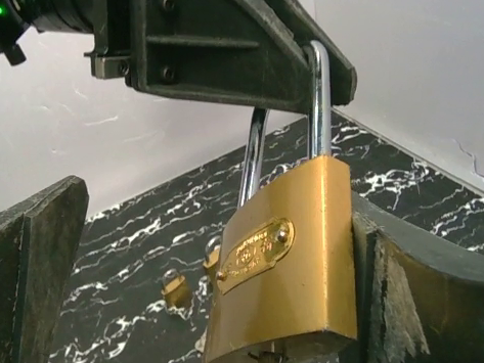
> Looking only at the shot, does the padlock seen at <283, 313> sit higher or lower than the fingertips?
The padlock seen at <283, 313> is lower in the shot.
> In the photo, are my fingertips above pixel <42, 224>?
Yes.
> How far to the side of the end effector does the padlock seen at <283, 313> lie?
Best guess: 22 millimeters to the right.
